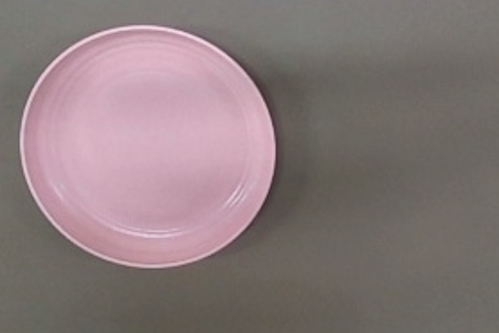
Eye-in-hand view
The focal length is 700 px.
Side to side, the width of the pink plate near <148, 135> is about 8 inches.
The pink plate near <148, 135> lies at roughly 22 inches from the camera.
